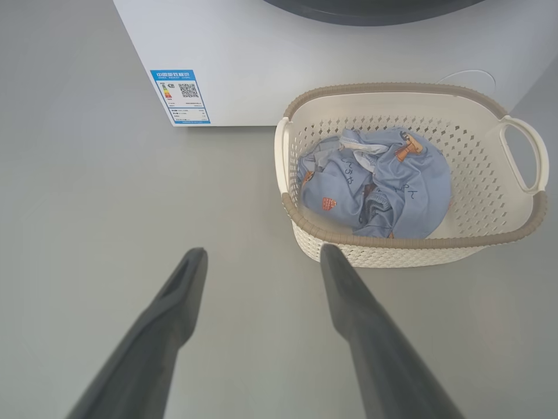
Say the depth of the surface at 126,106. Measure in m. Maybe 0.548 m.
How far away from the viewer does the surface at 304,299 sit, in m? Close to 0.382 m.
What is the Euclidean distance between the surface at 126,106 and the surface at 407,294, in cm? 58.8 cm
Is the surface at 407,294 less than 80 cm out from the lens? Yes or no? yes
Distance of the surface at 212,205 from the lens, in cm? About 45.0 cm from the camera.
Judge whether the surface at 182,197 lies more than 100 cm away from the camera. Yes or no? no
